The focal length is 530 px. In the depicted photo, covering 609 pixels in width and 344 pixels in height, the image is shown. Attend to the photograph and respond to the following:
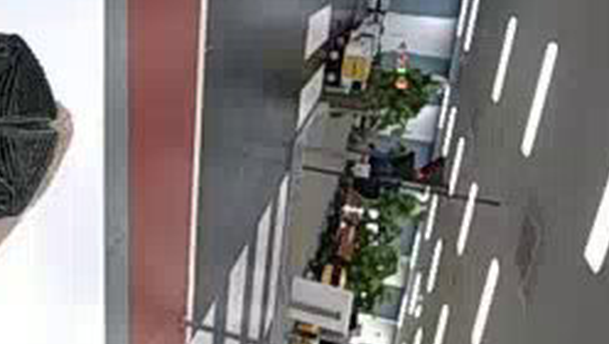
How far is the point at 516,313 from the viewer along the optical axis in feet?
19.24

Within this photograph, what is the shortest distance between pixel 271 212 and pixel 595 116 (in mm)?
3254

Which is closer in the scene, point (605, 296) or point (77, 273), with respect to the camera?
point (77, 273)

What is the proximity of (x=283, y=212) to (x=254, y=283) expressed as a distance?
4.230ft

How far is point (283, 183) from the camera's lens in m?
6.56

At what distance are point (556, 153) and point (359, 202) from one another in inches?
352.76

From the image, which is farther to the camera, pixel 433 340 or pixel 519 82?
pixel 433 340

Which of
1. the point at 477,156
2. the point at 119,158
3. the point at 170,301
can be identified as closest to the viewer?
the point at 119,158

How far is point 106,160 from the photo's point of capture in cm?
219.2

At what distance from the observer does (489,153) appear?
27.374 feet

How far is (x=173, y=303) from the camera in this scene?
3392 millimetres

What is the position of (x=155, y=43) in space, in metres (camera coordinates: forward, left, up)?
(2.463, 0.718, 0.623)

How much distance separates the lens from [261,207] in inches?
217.88

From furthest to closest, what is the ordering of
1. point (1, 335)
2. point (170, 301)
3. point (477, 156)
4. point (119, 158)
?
point (477, 156)
point (170, 301)
point (119, 158)
point (1, 335)

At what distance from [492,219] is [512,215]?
96.3 cm

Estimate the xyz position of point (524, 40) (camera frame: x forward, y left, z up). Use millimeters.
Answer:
(7287, -2859, 1747)

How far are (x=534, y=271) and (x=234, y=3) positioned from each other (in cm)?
393.3

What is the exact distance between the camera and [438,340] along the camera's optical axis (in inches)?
390.98

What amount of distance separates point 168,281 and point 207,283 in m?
0.88

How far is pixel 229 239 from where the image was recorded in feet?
14.75

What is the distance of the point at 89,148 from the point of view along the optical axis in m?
0.51

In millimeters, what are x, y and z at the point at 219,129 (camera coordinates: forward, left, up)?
(3728, 608, 307)

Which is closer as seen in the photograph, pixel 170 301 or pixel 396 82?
pixel 170 301
